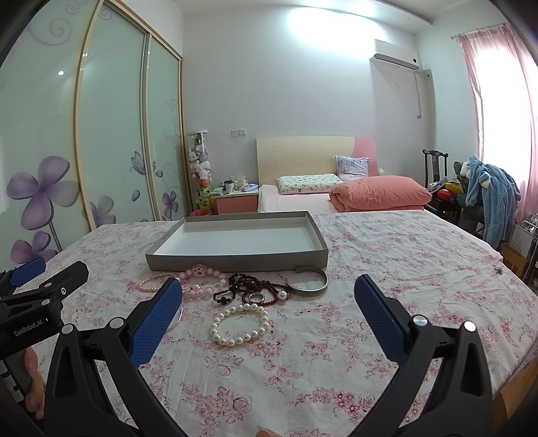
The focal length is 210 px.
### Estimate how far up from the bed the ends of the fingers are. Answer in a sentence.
I'd estimate 11.7 cm.

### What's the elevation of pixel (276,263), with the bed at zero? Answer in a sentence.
It's 1.5 cm up.

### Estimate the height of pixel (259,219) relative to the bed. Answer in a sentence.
Its height is 1.8 cm.

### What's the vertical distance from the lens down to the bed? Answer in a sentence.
The camera is at 19.6 cm.

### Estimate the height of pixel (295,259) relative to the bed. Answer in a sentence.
Its height is 2.1 cm.

